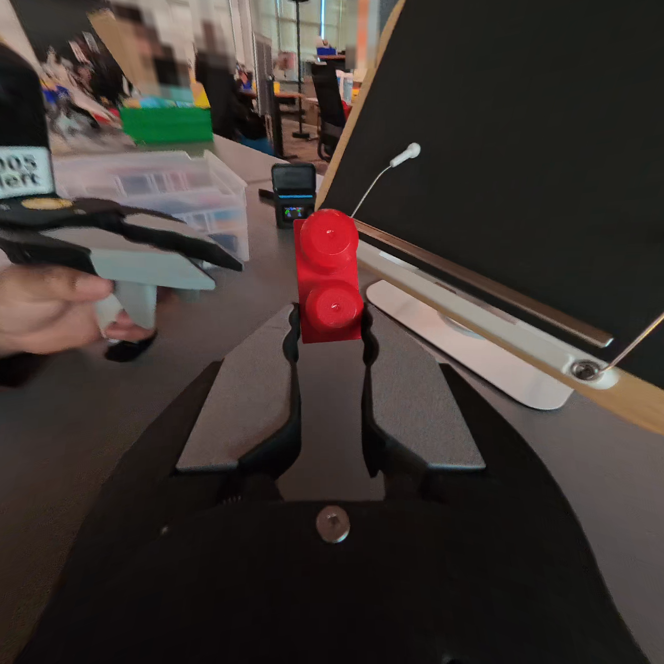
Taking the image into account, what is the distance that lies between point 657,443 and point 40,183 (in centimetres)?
49.7

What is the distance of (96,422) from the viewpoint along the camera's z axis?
211 mm

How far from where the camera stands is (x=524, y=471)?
0.062m

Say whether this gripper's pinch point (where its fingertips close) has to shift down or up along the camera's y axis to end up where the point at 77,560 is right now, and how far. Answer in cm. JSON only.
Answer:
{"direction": "down", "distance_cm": 5.3}

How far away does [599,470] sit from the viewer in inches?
7.92

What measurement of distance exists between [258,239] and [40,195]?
27.5 centimetres

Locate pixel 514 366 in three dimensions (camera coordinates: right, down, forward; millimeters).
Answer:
(176, 33, 268)

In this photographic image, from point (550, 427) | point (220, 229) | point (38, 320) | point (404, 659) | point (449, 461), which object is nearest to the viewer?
point (404, 659)

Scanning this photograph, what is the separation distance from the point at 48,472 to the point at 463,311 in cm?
29.4

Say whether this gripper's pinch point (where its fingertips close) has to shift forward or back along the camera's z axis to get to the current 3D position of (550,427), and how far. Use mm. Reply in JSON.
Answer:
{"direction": "forward", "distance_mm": 72}

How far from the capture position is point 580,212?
6.44 inches

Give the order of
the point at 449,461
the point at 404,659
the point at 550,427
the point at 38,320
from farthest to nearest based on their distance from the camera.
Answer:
the point at 550,427 → the point at 38,320 → the point at 449,461 → the point at 404,659

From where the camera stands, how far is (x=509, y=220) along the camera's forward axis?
185 millimetres

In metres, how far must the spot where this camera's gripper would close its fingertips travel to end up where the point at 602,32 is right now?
0.222

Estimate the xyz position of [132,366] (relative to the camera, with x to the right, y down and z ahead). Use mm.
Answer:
(-181, 31, 252)

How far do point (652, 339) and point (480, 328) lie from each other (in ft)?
0.260

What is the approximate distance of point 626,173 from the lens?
152mm

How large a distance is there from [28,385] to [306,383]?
0.231 m

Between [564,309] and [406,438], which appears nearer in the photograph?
[406,438]

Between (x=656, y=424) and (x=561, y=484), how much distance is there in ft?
0.248

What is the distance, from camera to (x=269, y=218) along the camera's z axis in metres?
0.521

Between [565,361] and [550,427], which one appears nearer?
[565,361]

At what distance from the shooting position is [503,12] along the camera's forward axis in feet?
0.625

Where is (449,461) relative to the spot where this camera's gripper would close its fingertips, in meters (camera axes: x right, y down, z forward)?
(0.027, 0.044, -0.089)

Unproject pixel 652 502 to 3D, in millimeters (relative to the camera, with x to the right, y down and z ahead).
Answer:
(215, 114, 187)

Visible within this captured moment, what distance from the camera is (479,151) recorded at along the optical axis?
19.7cm

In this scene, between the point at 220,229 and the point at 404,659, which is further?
the point at 220,229
